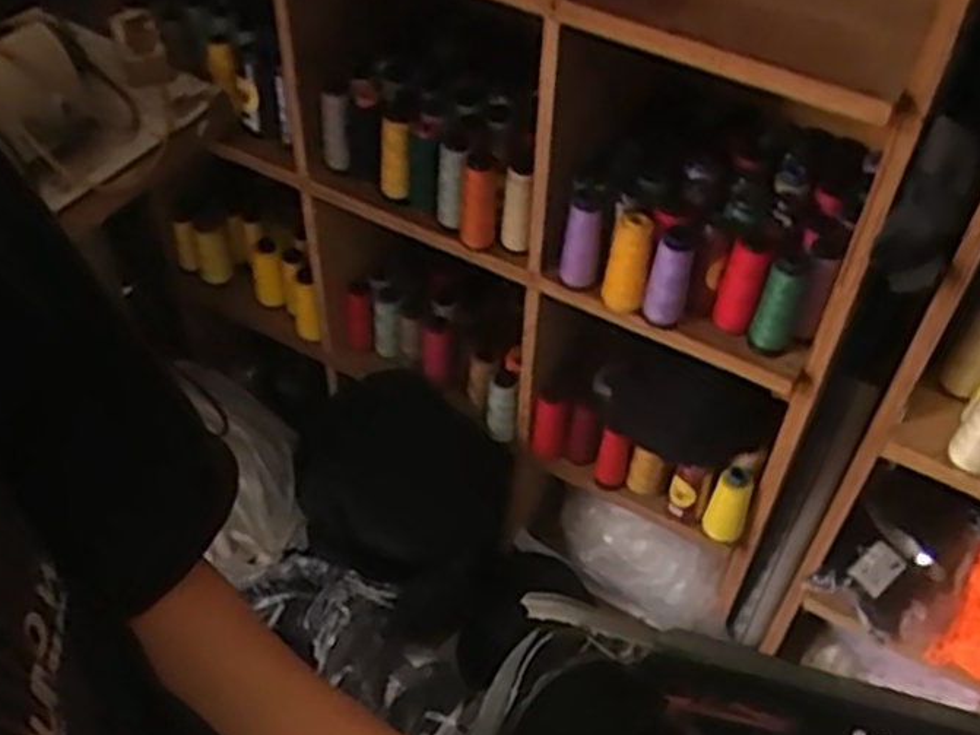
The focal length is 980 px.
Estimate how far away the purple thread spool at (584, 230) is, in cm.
110.7
